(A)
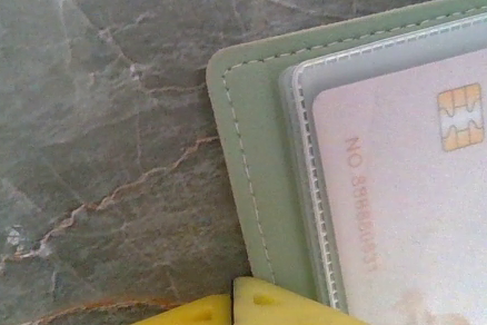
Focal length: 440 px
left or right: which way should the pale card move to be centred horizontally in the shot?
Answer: Left.
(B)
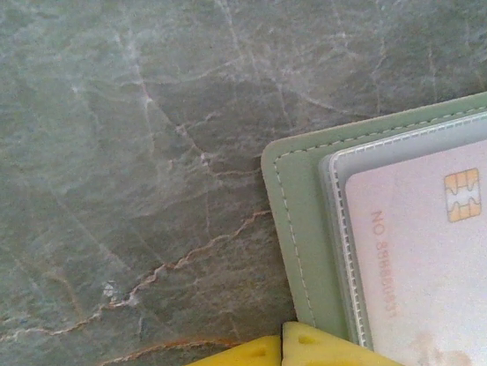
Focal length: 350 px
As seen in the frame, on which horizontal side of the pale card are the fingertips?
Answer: Left.
